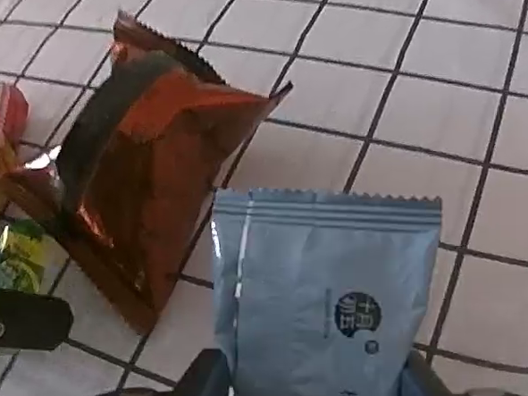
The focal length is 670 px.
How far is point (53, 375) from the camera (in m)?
0.222
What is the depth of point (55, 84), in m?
0.312
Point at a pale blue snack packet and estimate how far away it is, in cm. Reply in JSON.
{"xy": [323, 280], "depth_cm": 14.2}
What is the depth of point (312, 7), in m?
0.311
